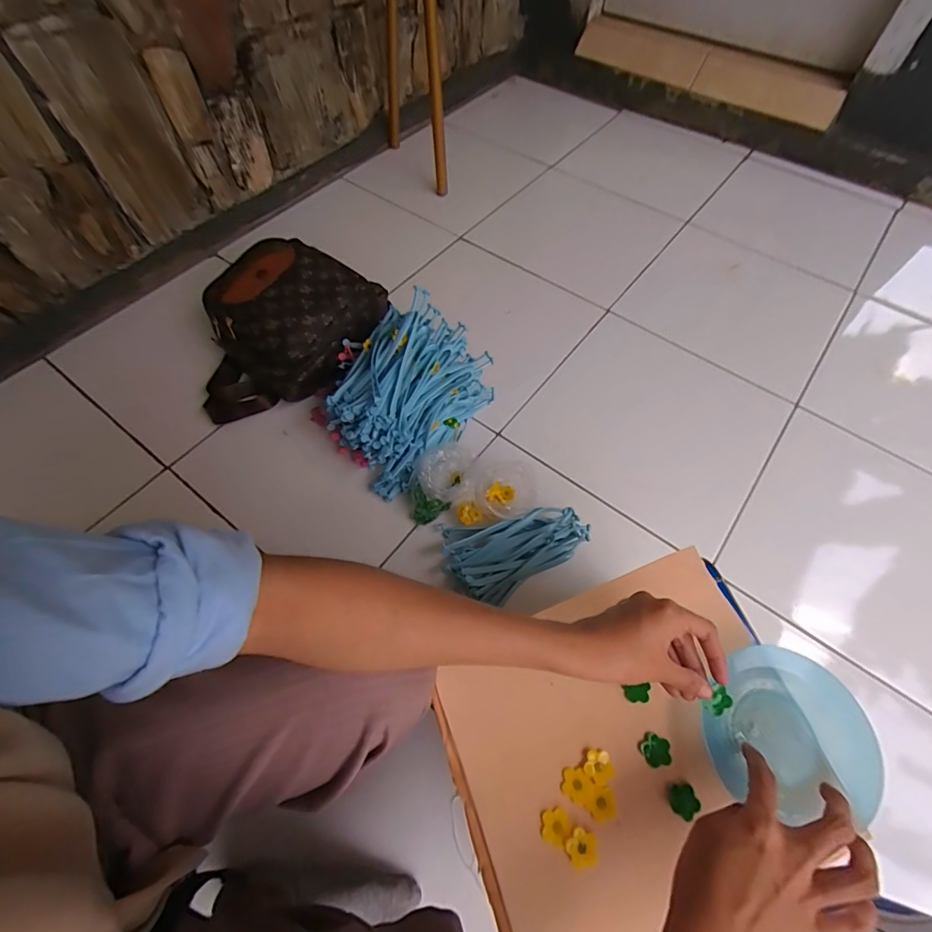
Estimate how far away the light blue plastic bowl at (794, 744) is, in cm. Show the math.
Edge pixels: (791, 651), (791, 826)
Real size ≈ 14.0 cm
Apparent size = 826 - 651 = 175 px
Focal length ≈ 460 px
Depth = focal length × real size / apparent size = 460 × 14.0 / 175 = 36.8 cm
